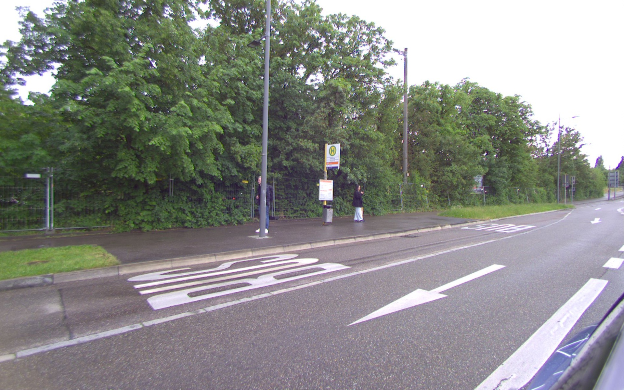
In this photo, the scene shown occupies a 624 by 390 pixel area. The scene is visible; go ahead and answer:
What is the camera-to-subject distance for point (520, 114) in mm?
34455

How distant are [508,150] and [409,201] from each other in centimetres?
2349

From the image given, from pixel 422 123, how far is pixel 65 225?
2639 centimetres

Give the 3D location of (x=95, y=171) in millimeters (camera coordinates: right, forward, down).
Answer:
(-6397, 9726, -575)

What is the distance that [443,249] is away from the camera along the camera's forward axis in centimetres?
889

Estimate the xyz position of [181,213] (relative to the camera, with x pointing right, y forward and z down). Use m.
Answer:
(-4.71, 12.01, 0.79)

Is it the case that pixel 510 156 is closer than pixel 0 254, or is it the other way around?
pixel 0 254

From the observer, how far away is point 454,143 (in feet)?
90.1

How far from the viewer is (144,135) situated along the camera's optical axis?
957cm

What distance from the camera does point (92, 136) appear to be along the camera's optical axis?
383 inches

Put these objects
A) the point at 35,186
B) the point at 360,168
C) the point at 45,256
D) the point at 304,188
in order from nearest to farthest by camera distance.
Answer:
the point at 45,256, the point at 35,186, the point at 304,188, the point at 360,168

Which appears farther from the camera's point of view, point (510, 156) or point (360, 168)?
point (510, 156)

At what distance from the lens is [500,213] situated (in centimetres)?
2003

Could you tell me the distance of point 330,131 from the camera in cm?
1581

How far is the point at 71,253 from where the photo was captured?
6.99m

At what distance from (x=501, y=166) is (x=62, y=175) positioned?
36.3m

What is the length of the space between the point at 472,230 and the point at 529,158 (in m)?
29.1

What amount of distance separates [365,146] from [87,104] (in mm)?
13273

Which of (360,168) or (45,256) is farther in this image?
(360,168)

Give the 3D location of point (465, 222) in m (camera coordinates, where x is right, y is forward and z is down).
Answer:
(7.93, 16.25, 1.52)

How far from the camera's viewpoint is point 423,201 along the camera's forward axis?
936 inches

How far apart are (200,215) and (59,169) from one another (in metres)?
4.65

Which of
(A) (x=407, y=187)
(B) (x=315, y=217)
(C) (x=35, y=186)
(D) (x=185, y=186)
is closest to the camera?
(C) (x=35, y=186)
